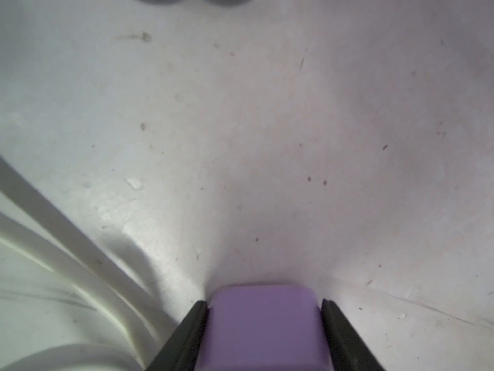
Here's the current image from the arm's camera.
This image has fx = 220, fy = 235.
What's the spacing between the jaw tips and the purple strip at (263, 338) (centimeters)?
The purple strip at (263, 338) is 2.0 centimeters away.
